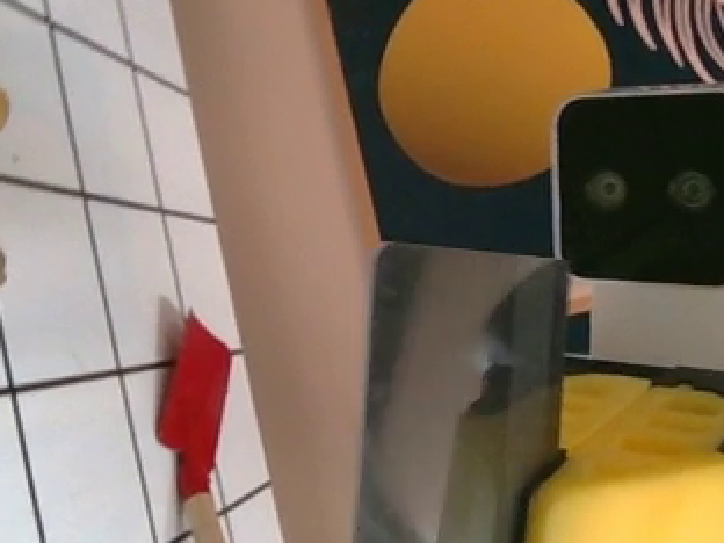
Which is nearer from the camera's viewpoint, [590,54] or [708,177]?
[708,177]

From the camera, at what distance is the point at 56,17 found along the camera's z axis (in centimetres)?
53.1

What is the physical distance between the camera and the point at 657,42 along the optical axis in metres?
0.70

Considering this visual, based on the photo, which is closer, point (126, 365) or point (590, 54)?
point (126, 365)

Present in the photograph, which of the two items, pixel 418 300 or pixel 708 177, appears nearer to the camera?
pixel 418 300

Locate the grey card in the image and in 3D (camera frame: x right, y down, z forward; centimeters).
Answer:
(437, 497), at (0.8, 2.4, 9.8)

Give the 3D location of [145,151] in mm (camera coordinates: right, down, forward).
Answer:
(-142, -78, 605)

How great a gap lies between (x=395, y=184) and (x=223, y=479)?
0.894ft

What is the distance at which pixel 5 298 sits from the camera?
418mm

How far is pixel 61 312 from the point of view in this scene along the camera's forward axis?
0.46 meters

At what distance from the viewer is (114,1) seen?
61.6 centimetres

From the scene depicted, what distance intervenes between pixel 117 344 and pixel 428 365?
17.13 inches

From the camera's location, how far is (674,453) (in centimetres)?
13.2

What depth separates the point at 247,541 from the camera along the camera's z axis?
0.62 meters

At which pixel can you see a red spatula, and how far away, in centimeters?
[196,402], 57.0 centimeters

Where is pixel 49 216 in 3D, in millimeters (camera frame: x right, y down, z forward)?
(-160, -28, 473)

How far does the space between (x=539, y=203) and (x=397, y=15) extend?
0.627 feet

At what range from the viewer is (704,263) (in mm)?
188

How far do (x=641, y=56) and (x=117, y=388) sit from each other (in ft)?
1.52
